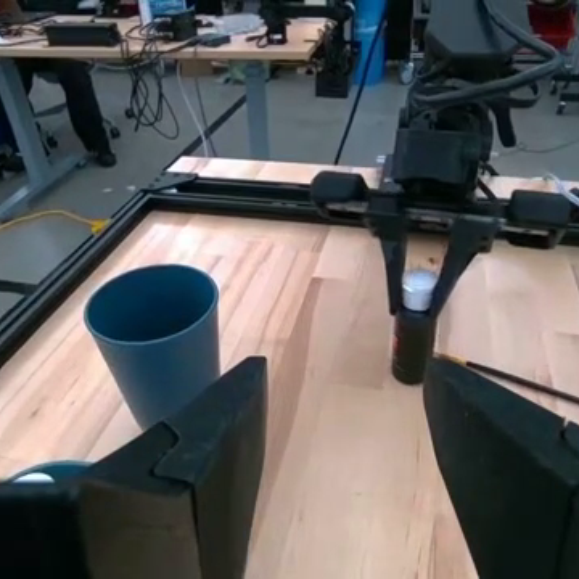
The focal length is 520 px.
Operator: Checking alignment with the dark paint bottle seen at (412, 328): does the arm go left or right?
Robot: right
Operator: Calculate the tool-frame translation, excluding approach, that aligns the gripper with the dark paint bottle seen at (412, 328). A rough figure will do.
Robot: 7 centimeters to the right / 11 centimeters down
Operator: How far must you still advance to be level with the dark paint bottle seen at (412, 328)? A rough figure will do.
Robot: approx. 27 centimeters
